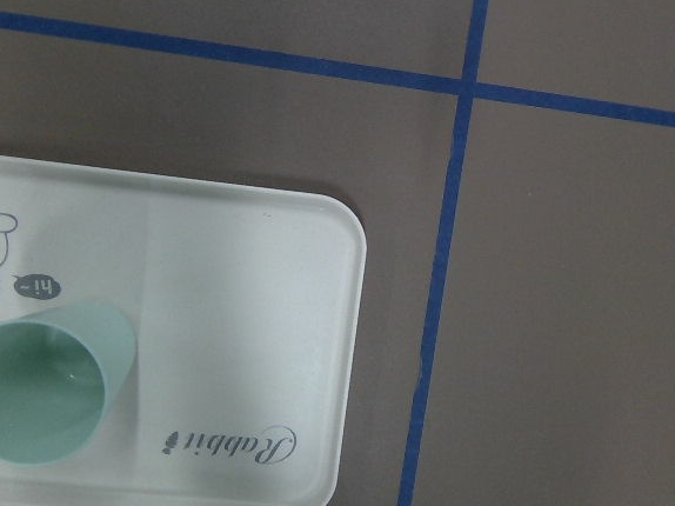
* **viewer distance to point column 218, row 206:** 35.1 centimetres
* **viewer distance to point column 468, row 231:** 36.6 centimetres
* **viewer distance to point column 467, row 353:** 37.8 centimetres
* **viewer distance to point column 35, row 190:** 34.2 centimetres
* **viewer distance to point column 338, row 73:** 34.5 centimetres
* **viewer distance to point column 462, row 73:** 35.0 centimetres
